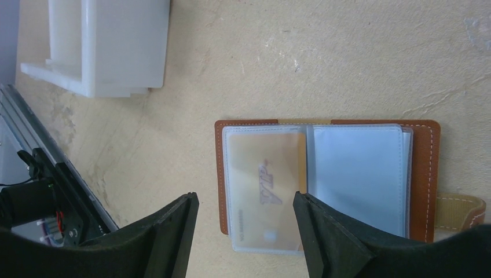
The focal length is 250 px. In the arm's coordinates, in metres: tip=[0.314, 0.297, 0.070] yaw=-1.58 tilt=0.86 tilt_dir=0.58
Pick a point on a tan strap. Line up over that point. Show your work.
Tan strap: at (461, 208)
Spot straight below the gripper: (273, 174)
Offset right in the image ~ 0.106 m
Offset up in the image ~ -0.010 m
Image right, in the arm's axes = (cos(yaw), sin(yaw)) = (cos(-1.58), sin(-1.58)) = (-0.009, -1.000)
Image up, in the arm's axes = (-sin(yaw), cos(yaw)) = (1.000, -0.009)
Move = offset right * image right + offset up * image up = 0.106 * (-0.009, -1.000) + (-0.010) * (1.000, -0.009) = (-0.011, -0.106) m
New position = tip + move = (0.314, 0.297) + (-0.011, -0.106) = (0.303, 0.191) m
Distance to move = sqrt((-0.011)**2 + (-0.106)**2) = 0.107 m
Already lined up (within 0.02 m)? 0.107 >= 0.02, so no
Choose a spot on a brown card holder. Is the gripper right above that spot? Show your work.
Brown card holder: at (425, 127)
Spot straight below the gripper: (273, 174)
Offset right in the image ~ 0.086 m
Offset up in the image ~ 0.036 m
Image right, in the arm's axes = (cos(yaw), sin(yaw)) = (cos(-1.58), sin(-1.58)) = (-0.009, -1.000)
Image up, in the arm's axes = (-sin(yaw), cos(yaw)) = (1.000, -0.009)
Move = offset right * image right + offset up * image up = 0.086 * (-0.009, -1.000) + 0.036 * (1.000, -0.009) = (0.035, -0.086) m
New position = tip + move = (0.314, 0.297) + (0.035, -0.086) = (0.349, 0.211) m
Distance to move = sqrt(0.035**2 + (-0.086)**2) = 0.093 m
Lined up (within 0.02 m)? 0.093 >= 0.02, so no
